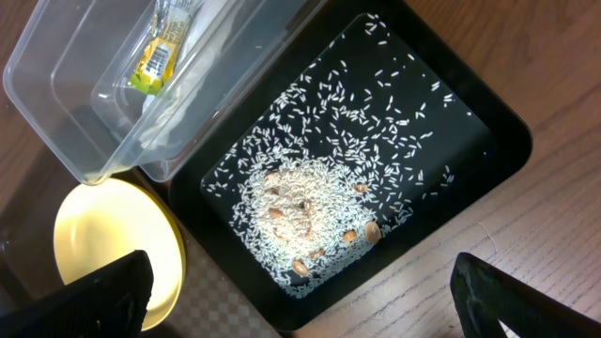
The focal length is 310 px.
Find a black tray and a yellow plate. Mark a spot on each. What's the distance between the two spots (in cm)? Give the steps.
Black tray: at (505, 144), depth ≈ 24.3 cm
Yellow plate: at (114, 222), depth ≈ 36.7 cm
Difference across the image ≈ 39.9 cm
Depth difference = 36.7 - 24.3 = 12.4 cm
Straight-line distance = √(difference across the image² + depth difference²) = √(39.9² + 12.4²) = 41.8 cm
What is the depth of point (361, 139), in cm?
27.7
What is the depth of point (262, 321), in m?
0.329
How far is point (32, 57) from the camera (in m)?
0.260
